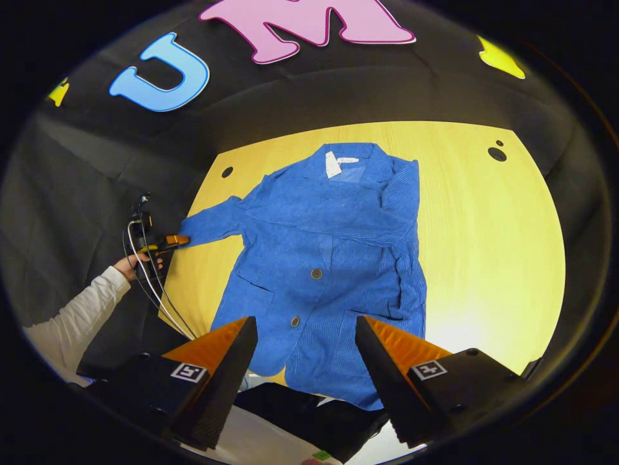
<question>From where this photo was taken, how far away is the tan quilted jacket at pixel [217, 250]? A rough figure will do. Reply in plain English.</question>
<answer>I can't answer that: there isn't a tan quilted jacket in the photo.</answer>
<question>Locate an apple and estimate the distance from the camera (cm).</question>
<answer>I'd need a view that shows the apple, and this one doesn't.</answer>
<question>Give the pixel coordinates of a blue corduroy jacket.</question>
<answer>[325, 258]</answer>
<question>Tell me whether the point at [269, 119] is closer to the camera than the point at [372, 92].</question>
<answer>no</answer>
